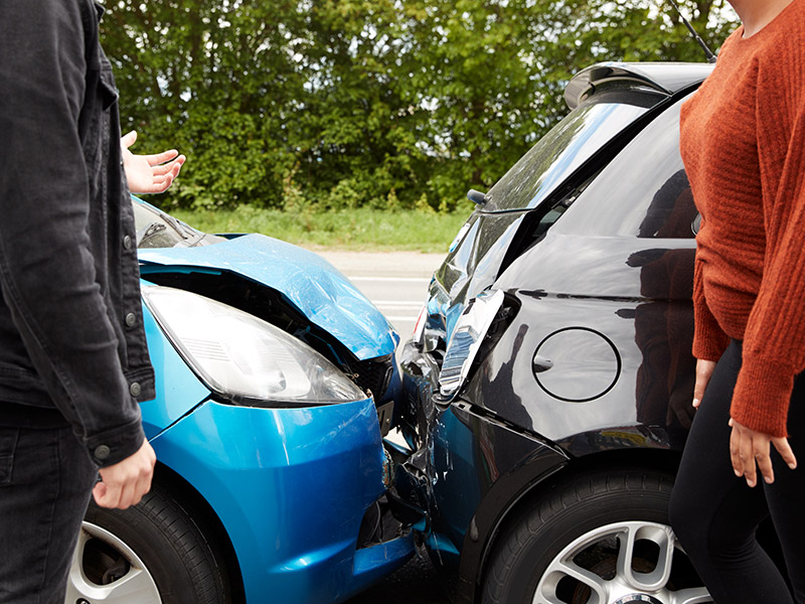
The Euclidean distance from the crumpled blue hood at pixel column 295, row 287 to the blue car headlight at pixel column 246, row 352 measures 1.2 feet.
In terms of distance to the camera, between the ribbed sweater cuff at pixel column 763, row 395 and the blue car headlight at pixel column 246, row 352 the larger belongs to the blue car headlight.
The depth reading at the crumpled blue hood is 8.0 feet.
